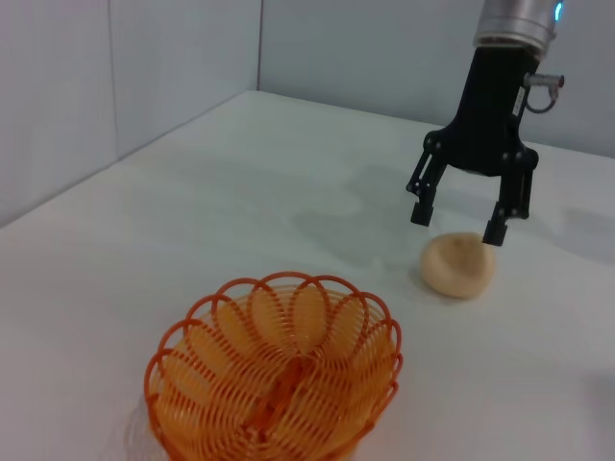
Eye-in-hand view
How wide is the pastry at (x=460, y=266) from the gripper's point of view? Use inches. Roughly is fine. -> approximately 2 inches
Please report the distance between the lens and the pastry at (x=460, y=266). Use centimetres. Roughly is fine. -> approximately 48 centimetres
